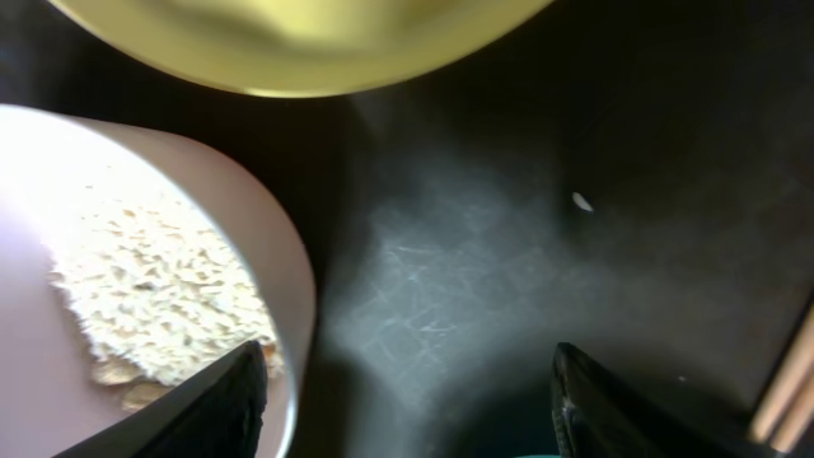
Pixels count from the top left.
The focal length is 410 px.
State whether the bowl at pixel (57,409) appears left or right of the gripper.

Left

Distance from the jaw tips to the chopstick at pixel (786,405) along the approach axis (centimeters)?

2.0 centimetres

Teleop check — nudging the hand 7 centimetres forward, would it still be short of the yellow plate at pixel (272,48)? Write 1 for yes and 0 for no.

0

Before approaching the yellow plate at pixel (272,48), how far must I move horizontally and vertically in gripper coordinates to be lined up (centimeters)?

Left: 3.5 centimetres / up: 6.9 centimetres

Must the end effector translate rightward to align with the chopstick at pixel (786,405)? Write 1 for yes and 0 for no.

1

